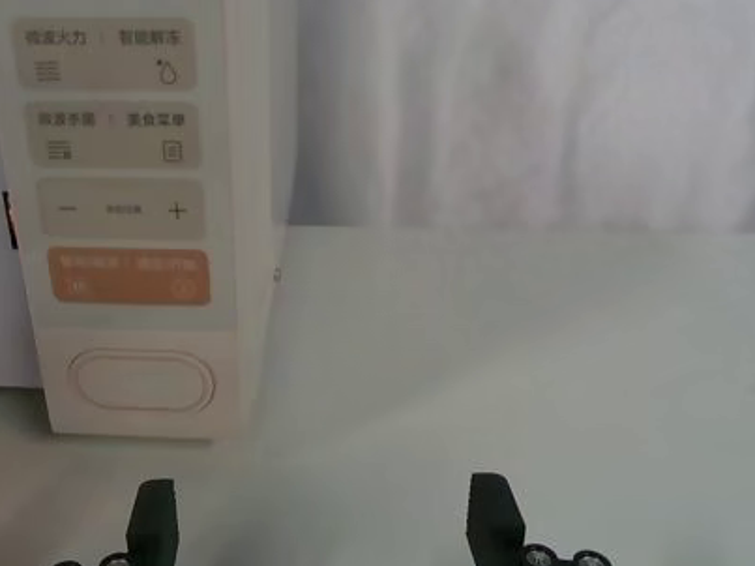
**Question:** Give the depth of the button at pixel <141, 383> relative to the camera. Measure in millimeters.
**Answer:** 290 millimeters

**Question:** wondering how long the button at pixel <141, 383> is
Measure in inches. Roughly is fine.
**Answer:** 2 inches

